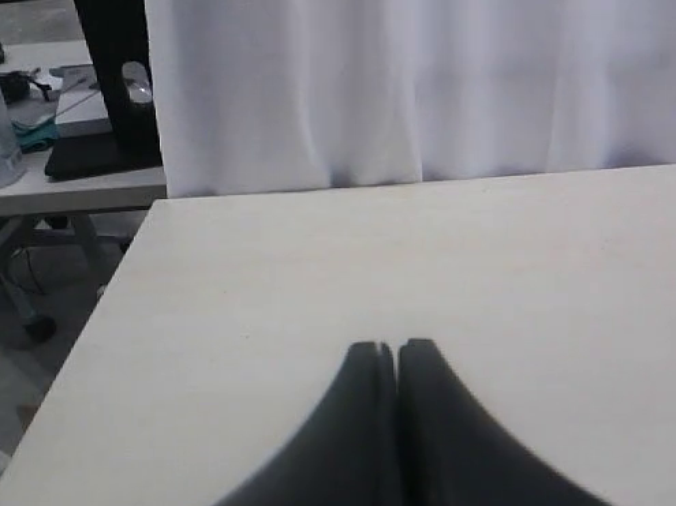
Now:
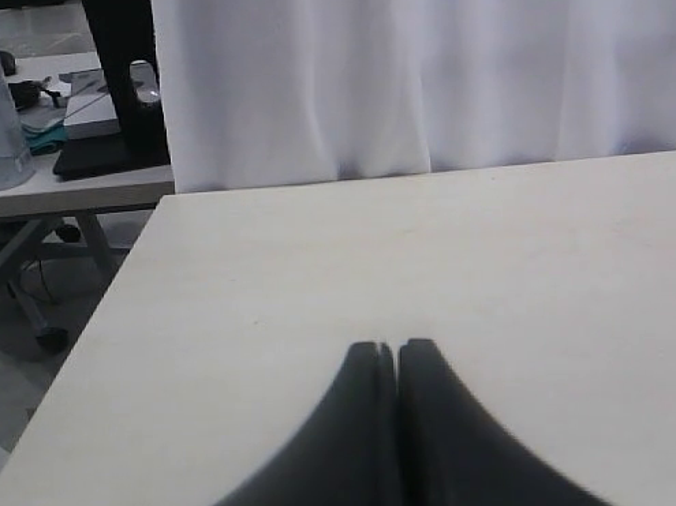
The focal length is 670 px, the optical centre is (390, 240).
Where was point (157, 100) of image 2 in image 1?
[149, 101]
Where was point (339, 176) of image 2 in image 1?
[331, 184]
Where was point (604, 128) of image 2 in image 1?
[594, 142]
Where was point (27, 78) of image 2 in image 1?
[16, 68]
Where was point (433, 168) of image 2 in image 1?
[425, 177]
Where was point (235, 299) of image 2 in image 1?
[227, 311]
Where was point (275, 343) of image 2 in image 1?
[266, 357]
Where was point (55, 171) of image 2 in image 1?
[47, 171]
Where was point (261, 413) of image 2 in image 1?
[252, 431]
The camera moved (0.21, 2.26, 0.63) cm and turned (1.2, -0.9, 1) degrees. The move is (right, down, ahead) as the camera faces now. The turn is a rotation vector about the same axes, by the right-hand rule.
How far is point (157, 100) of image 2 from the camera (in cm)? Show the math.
Match in image 1: (149, 101)
Lens distortion: small
With the camera's turn undone = (149, 101) rotated by (-1.2, 0.9, -1) degrees = (160, 120)
Shift in y = 120 − 100 = 20 px
Pixels from centre = 120 − 240 = -120 px
Depth = (focal length × move down − pixels from centre × move ahead) ÷ shift = (670 × 2.26 − (-120) × 0.63) ÷ 20 = (1514.2 − (-75.6)) ÷ 20 = 1589.8 ÷ 20 = 79.5 cm
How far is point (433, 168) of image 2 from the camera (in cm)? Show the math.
Match in image 1: (425, 177)
Lens distortion: small
With the camera's turn undone = (425, 177) rotated by (-1.2, 0.9, -1) degrees = (435, 190)
Shift in y = 190 − 168 = 22 px
Pixels from centre = 190 − 240 = -50 px
Depth = (focal length × move down − pixels from centre × move ahead) ÷ shift = (670 × 2.26 − (-50) × 0.63) ÷ 22 = (1514.2 − (-31.5)) ÷ 22 = 1545.7 ÷ 22 = 70.3 cm
